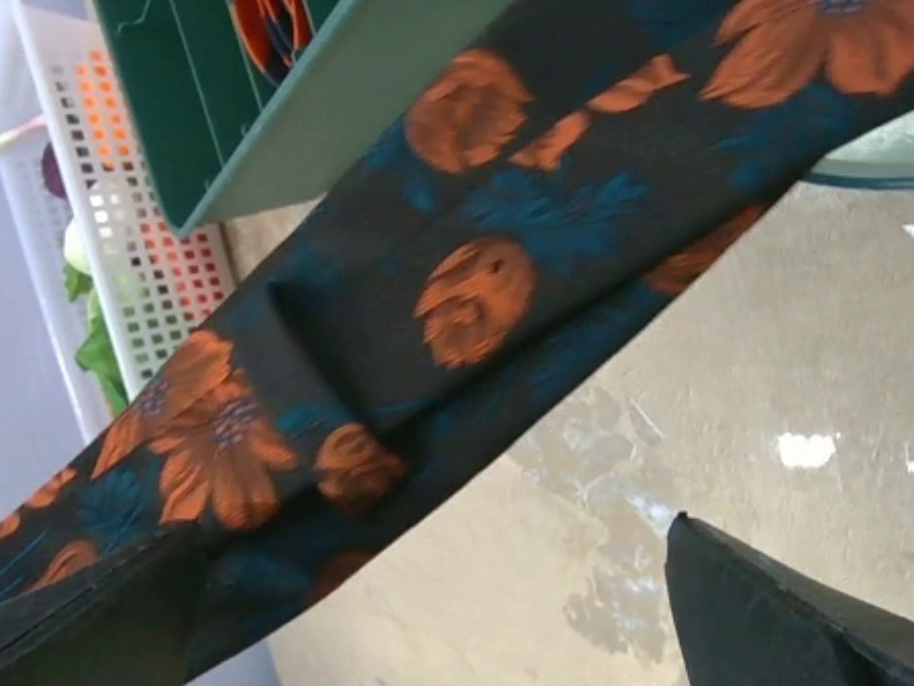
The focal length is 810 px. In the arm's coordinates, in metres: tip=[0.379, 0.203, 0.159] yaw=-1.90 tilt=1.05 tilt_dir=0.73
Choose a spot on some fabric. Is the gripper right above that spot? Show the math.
Fabric: pixel (386, 354)
Spot straight below the gripper: (866, 377)
Gap right in the image ~ -0.013 m
Gap up in the image ~ 0.032 m
Image right, in the arm's axes = (cos(yaw), sin(yaw)) = (cos(-1.90), sin(-1.90)) = (-0.323, -0.946)
Image up, in the arm's axes = (-sin(yaw), cos(yaw)) = (0.946, -0.323)
Move = gap right * image right + gap up * image up = -0.013 * (-0.323, -0.946) + 0.032 * (0.946, -0.323) = (0.034, 0.002) m
Target = tip + move = (0.379, 0.203) + (0.034, 0.002) = (0.413, 0.205) m
Distance to move = sqrt(0.034**2 + 0.002**2) = 0.034 m
Lined up (within 0.02 m)? 0.034 >= 0.02, so no
